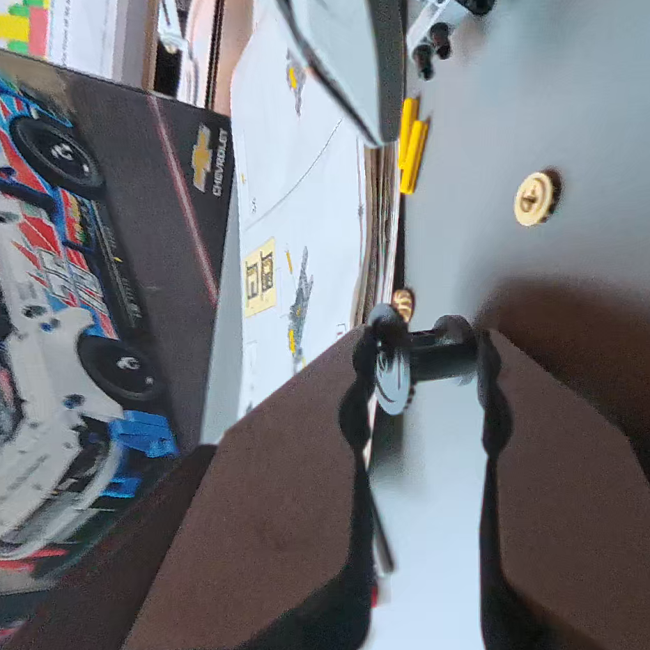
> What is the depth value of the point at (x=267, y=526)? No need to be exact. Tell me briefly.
In this image, the depth of the point at (x=267, y=526) is roughly 8 centimetres.
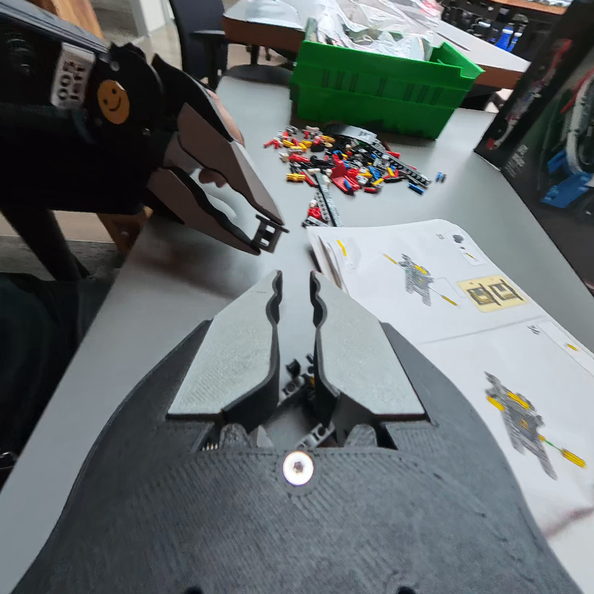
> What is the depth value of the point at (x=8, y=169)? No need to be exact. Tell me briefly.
In this image, the depth of the point at (x=8, y=169) is roughly 27 centimetres.
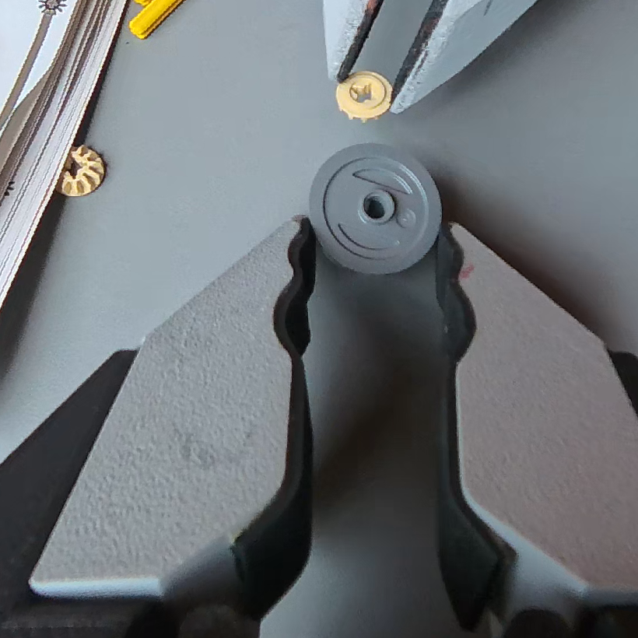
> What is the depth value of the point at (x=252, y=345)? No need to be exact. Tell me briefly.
In this image, the depth of the point at (x=252, y=345) is roughly 10 centimetres.
